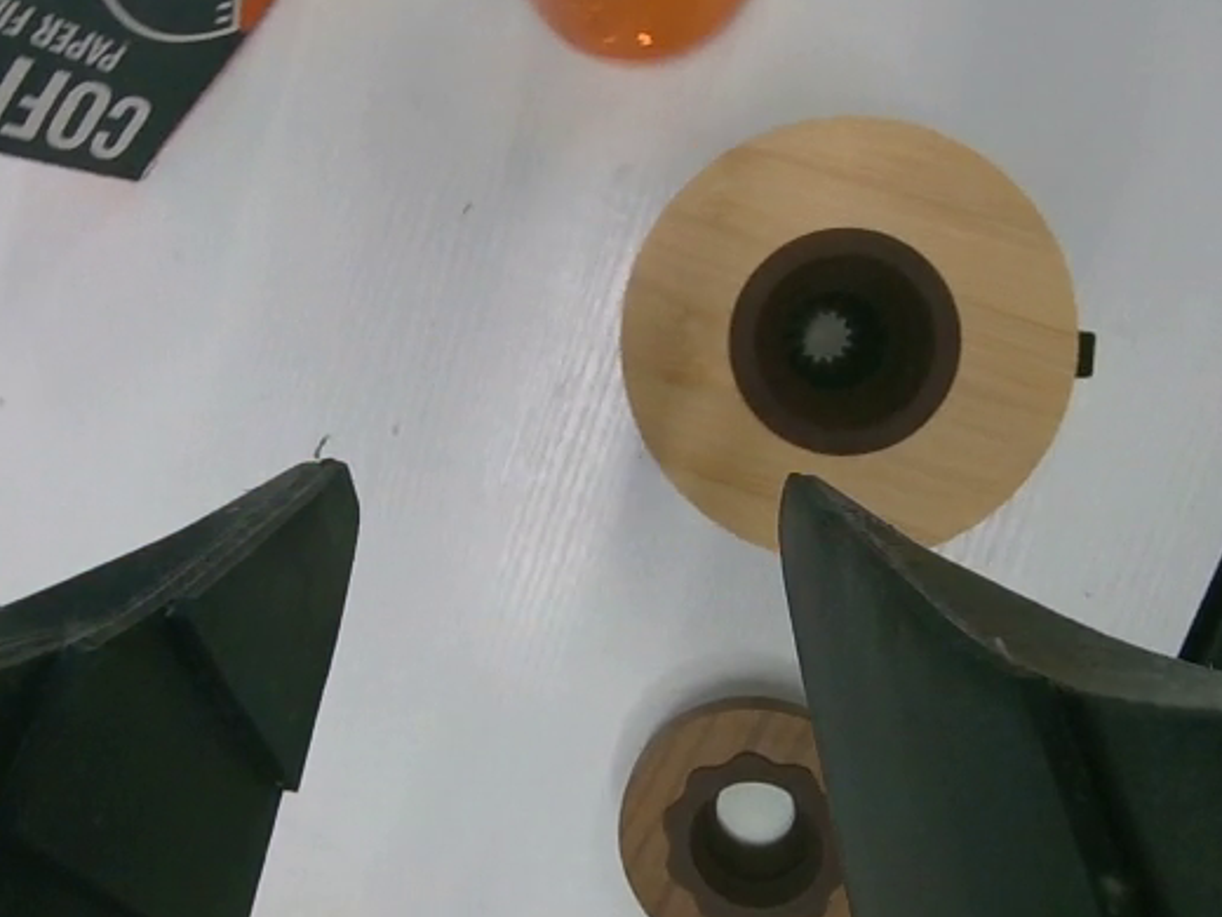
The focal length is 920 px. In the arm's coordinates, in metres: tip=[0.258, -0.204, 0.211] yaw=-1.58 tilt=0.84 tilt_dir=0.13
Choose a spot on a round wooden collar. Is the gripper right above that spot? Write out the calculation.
Round wooden collar: at (849, 313)
Spot straight below the gripper: (643, 418)
Gap right in the picture ≈ 0.057 m
Gap up in the picture ≈ 0.030 m
Picture right, in the arm's axes = (cos(yaw), sin(yaw)) = (cos(-1.58), sin(-1.58)) = (-0.009, -1.000)
Picture up, in the arm's axes = (-sin(yaw), cos(yaw)) = (1.000, -0.009)
Move = gap right × picture right + gap up × picture up = 0.057 × (-0.009, -1.000) + 0.030 × (1.000, -0.009) = (0.029, -0.057) m
Target = tip + move = (0.258, -0.204) + (0.029, -0.057) = (0.287, -0.261) m
Distance to move = √(0.029² + (-0.057)²) = 0.064 m
Lined up (within 0.02 m)? 0.064 ≥ 0.02, so no
